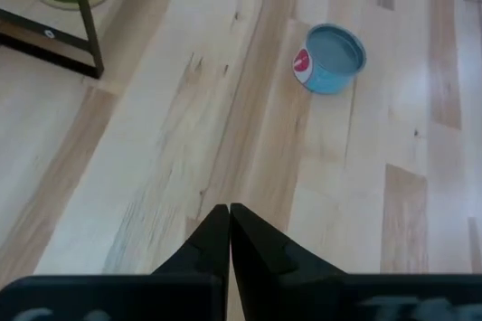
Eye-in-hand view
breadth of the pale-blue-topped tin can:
60mm.
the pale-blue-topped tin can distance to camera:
289mm.
